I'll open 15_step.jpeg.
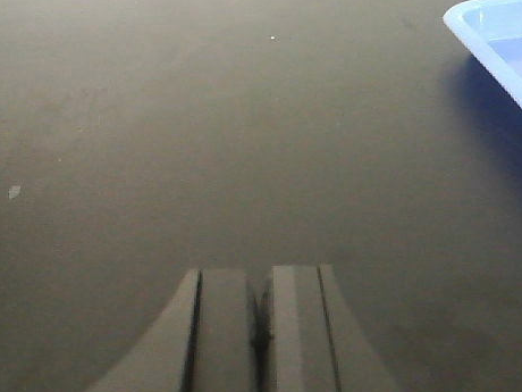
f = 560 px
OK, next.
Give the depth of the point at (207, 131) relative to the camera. 41.0 cm
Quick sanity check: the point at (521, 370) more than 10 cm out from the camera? yes
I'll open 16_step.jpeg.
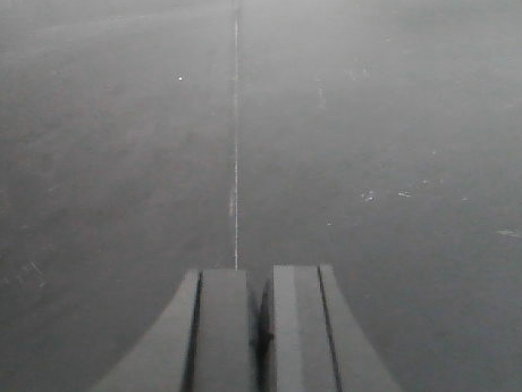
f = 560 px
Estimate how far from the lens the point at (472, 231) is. 30.8 cm
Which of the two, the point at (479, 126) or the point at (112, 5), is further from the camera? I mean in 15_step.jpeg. the point at (112, 5)
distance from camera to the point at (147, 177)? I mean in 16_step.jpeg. 38.6 cm
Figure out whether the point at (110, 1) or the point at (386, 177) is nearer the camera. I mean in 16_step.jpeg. the point at (386, 177)
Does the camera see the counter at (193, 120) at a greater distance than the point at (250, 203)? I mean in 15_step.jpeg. yes
